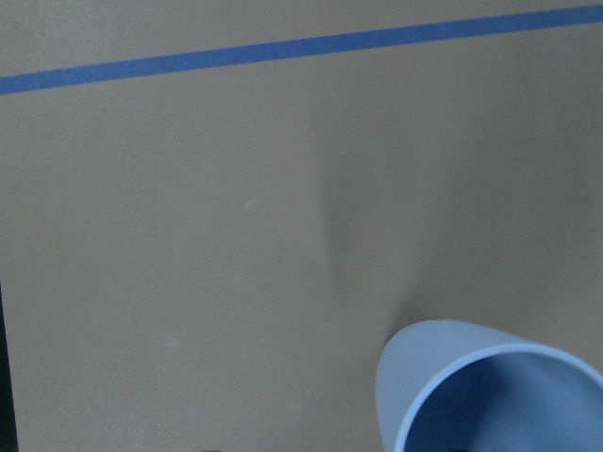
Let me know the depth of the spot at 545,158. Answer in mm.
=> ~247 mm
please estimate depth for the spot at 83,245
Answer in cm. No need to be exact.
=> ~25 cm
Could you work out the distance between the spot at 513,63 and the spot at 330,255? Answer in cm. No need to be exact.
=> ~15 cm
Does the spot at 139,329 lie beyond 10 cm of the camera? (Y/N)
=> Y
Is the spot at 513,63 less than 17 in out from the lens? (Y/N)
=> Y
